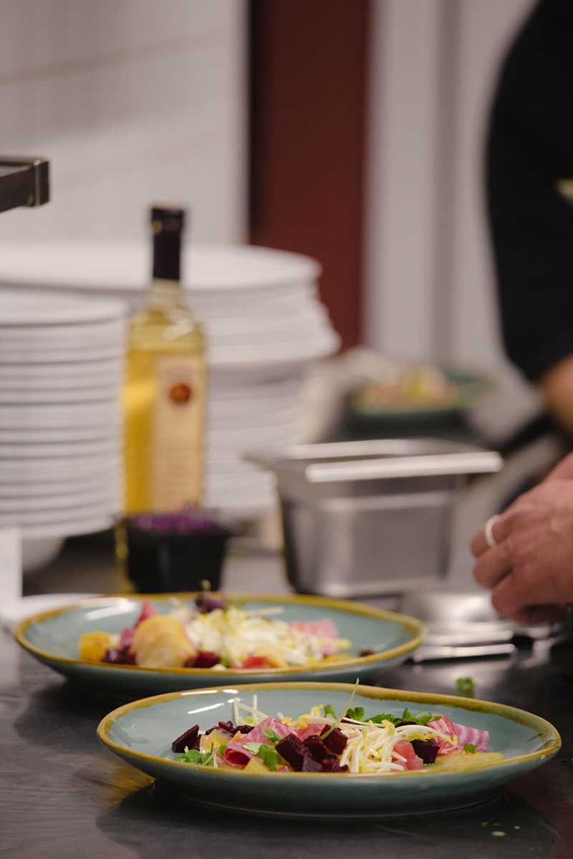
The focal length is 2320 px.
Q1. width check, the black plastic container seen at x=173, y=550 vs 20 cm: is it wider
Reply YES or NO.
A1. NO.

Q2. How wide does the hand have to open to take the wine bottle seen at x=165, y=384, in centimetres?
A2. 7 cm.

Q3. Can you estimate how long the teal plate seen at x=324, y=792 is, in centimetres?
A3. 26 cm.

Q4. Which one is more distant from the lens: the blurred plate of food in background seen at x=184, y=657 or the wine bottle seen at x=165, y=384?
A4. The wine bottle.

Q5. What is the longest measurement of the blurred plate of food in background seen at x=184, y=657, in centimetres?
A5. 27 cm.

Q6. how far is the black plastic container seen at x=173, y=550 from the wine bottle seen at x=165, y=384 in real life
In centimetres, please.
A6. 18 cm.

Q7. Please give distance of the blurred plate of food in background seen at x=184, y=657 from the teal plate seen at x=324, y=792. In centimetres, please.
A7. 26 cm.

